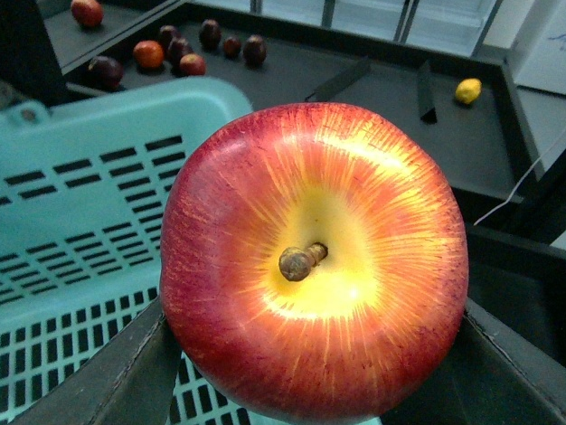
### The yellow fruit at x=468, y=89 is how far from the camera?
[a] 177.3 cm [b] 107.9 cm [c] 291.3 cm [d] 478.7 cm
b

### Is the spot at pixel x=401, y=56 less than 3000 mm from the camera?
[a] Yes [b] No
a

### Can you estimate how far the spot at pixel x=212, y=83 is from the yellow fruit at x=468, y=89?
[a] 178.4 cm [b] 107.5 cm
b

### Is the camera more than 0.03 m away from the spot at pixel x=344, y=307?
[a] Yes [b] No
a

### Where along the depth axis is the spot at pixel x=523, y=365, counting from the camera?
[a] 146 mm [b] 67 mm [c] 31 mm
b

